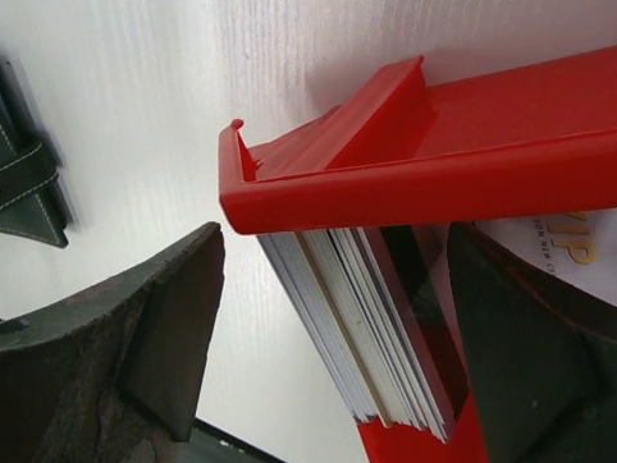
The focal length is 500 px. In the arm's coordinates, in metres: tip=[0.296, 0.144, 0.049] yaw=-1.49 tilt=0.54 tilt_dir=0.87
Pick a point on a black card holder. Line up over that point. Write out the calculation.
Black card holder: at (0, 172)
Where the gripper would land: (336, 232)
Gap right in the image ~ -0.177 m
Gap up in the image ~ -0.028 m (measured in the arm's xy plane; from this camera angle, the point appears above the landing spot)
Image right, in the arm's axes = (cos(yaw), sin(yaw)) = (cos(-1.49), sin(-1.49)) = (0.081, -0.997)
Image up, in the arm's axes = (-sin(yaw), cos(yaw)) = (0.997, 0.081)
Move = gap right * image right + gap up * image up = -0.177 * (0.081, -0.997) + (-0.028) * (0.997, 0.081) = (-0.042, 0.174) m
New position = tip + move = (0.296, 0.144) + (-0.042, 0.174) = (0.254, 0.318) m
Distance to move = sqrt((-0.042)**2 + 0.174**2) = 0.179 m
Lined up already (within 0.02 m)? 0.179 >= 0.02, so no
